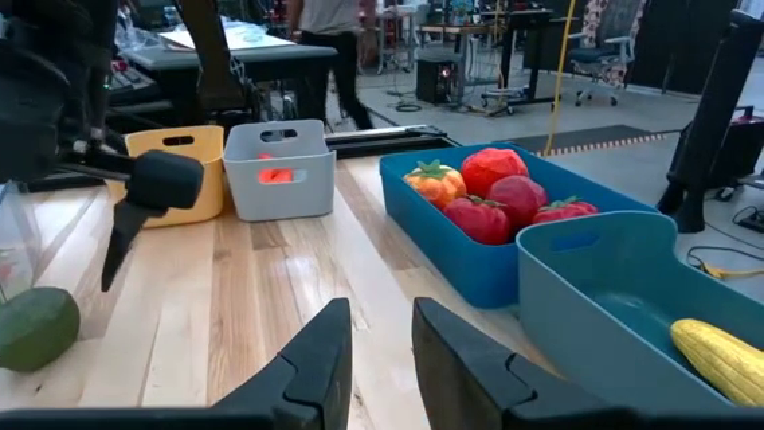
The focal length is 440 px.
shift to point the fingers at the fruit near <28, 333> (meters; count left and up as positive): 0.24, -0.11
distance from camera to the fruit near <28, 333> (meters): 0.31
